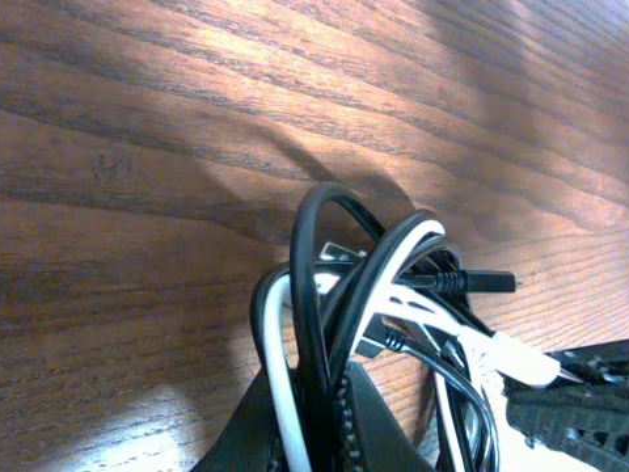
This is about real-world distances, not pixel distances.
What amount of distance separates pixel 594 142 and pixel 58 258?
269 millimetres

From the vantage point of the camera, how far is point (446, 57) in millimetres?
158

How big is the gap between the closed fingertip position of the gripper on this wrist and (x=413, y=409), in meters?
0.07

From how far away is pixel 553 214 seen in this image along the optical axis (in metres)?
0.21

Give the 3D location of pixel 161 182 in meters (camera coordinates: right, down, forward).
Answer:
(-0.035, -0.012, 0.097)

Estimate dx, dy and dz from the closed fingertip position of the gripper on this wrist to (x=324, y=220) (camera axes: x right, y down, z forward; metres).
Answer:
(0.004, -0.038, 0.030)

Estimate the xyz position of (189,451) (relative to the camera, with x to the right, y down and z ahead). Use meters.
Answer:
(-0.030, 0.052, 0.103)

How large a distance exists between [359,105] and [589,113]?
0.571 feet

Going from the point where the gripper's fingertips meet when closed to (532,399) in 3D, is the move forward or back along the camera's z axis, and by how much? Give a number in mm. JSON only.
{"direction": "forward", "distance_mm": 19}

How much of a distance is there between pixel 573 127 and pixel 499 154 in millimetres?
75

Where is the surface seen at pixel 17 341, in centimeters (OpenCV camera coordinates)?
(-5.8, 2.0, 8.2)

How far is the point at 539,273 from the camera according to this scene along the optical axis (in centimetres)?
20.5

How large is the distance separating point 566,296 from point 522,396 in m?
0.13

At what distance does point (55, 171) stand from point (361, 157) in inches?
3.29

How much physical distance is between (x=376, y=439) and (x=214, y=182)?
6.9 centimetres

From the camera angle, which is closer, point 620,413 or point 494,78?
point 620,413

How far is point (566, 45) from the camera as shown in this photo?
21.8cm

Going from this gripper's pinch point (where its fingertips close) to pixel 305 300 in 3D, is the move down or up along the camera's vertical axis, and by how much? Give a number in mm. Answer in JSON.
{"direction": "up", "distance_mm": 22}

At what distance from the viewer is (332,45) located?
0.13 m

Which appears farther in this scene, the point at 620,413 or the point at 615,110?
the point at 615,110

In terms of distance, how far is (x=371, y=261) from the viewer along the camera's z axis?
0.10m

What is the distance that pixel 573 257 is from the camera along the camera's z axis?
0.23 m

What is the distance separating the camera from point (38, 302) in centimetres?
8.3

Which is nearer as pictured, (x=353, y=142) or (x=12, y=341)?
(x=12, y=341)

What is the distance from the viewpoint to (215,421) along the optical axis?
107mm

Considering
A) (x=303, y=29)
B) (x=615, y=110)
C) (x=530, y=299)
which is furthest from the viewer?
(x=615, y=110)

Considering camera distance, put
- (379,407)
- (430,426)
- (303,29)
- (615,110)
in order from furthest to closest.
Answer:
(615,110), (430,426), (303,29), (379,407)
